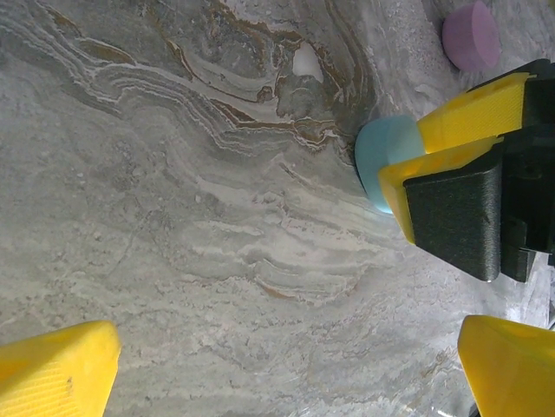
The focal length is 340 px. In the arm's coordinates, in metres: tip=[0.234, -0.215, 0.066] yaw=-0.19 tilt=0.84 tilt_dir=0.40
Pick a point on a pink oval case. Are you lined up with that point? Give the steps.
Pink oval case: pixel (471, 35)
Where the gripper would land if it went straight down: (193, 297)
Gap right in the picture ≈ 0.206 m
Gap up in the picture ≈ 0.158 m
Picture right, in the arm's axes = (cos(yaw), sin(yaw)) = (cos(-0.19), sin(-0.19)) = (0.982, -0.189)
Picture up, in the arm's axes = (-sin(yaw), cos(yaw)) = (0.189, 0.982)
Move = gap right * picture right + gap up * picture up = 0.206 * (0.982, -0.189) + 0.158 * (0.189, 0.982) = (0.232, 0.116) m
Goal = tip + move = (0.234, -0.215) + (0.232, 0.116) = (0.466, -0.099) m
Length of the move = sqrt(0.232^2 + 0.116^2) = 0.259 m
Lined up (within 0.02 m)? 0.259 >= 0.02, so no
